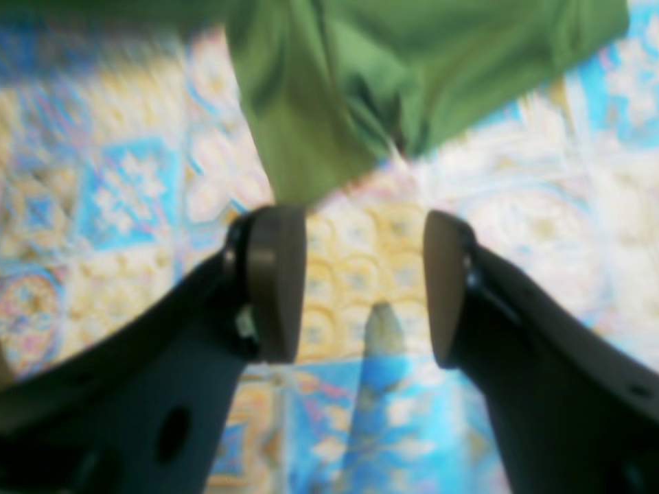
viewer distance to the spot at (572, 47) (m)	0.183
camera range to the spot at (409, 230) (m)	0.196
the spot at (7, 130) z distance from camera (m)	0.317
